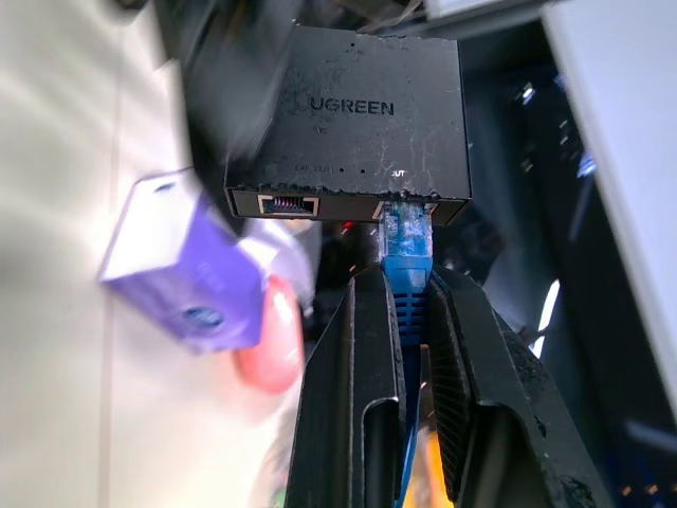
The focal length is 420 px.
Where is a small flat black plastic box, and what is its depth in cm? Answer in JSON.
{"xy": [354, 126], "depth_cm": 10.6}
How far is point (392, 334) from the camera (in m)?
0.070
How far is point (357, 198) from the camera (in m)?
0.100
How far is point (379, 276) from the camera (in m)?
0.093
